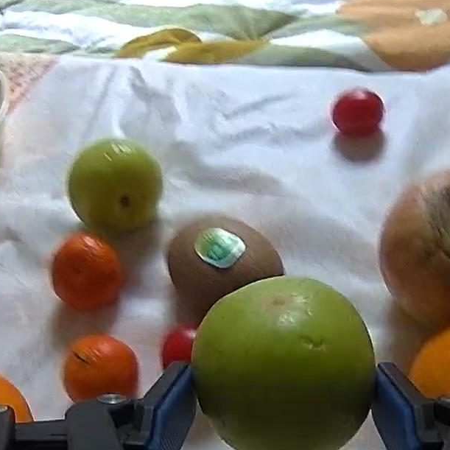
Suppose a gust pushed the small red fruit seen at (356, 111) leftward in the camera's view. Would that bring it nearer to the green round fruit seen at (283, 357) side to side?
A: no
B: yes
B
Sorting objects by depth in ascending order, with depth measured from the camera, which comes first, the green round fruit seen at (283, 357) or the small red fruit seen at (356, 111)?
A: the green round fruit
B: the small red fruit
A
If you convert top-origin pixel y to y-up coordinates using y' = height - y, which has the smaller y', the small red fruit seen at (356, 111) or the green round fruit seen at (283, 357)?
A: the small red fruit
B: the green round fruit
B
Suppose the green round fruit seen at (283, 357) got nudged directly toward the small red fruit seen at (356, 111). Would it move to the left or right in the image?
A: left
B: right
B
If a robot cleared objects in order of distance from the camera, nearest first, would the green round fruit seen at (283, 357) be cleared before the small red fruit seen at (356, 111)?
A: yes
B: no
A
